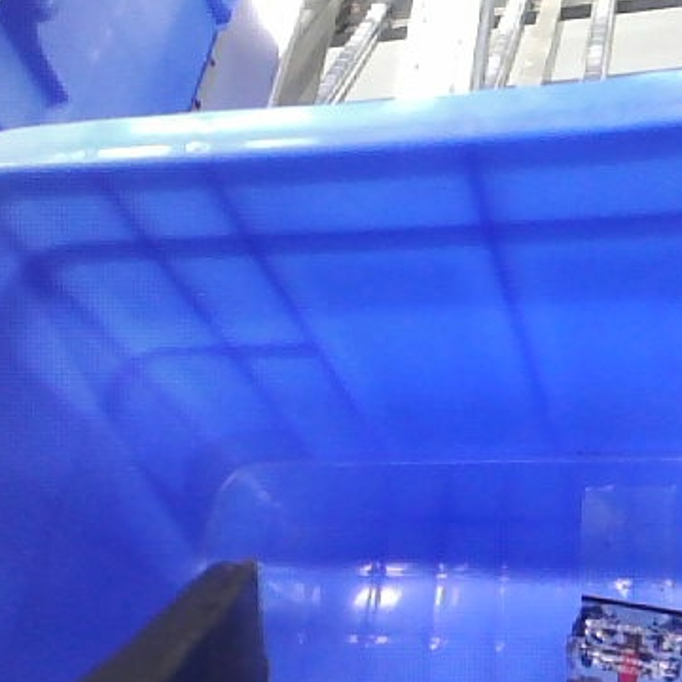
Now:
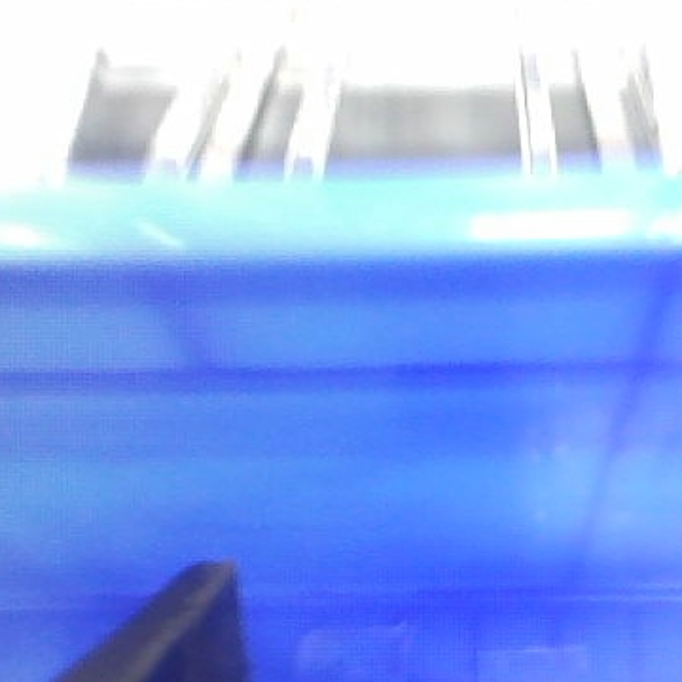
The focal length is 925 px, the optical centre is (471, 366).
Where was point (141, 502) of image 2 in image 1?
out of view
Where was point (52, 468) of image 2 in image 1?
[636, 304]
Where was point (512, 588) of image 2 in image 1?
out of view
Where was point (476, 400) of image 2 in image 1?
out of view
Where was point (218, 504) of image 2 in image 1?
out of view
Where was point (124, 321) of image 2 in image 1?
out of view
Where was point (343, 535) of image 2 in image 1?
out of view
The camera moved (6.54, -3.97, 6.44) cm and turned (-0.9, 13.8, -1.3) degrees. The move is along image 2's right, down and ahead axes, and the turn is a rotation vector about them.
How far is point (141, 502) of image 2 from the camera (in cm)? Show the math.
Match in image 1: out of view, so can't triangulate
Depth by eye ≈ 19.5 cm
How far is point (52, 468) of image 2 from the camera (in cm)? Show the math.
Match in image 1: (636, 304)
Lens distortion: small
Without the rotation = (636, 304) rotated by (0.9, -13.8, 1.3) degrees = (413, 291)
Disparity in x = 413 − 52 = 361 px
Pixels from centre = 413 − 471 = -58 px
Depth = (focal length × move right − pixels from centre × move ahead) ÷ disparity = (925 × 6.54 − (-58) × 6.44) ÷ 361 = (6049.5 − (-373.52)) ÷ 361 = 6423.02 ÷ 361 = 17.8 cm
